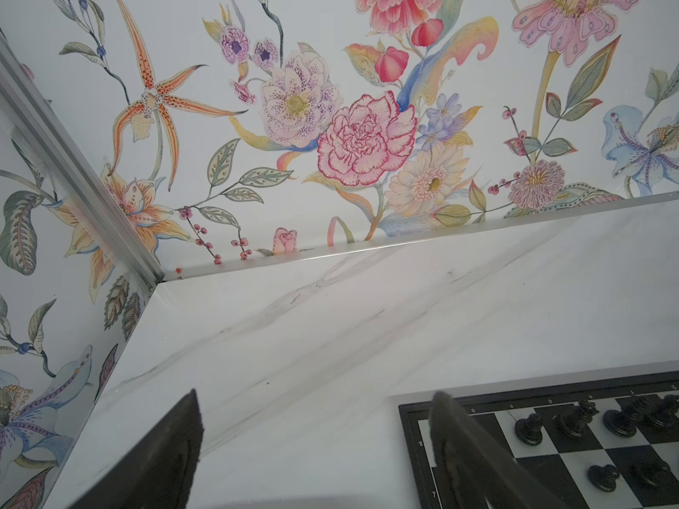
(1) Which border of the frame, right or left, lies nearest the black pawn located at x=528, y=426?
Solution: Right.
(2) To get the board located at x=559, y=460 out of the picture by the longest sideways route, do I slide it left or right?
Solution: Left.
(3) If a hook dragged the board located at x=559, y=460 horizontally until it reached the nearer side edge of the picture, would it move left or right?
Solution: Right.
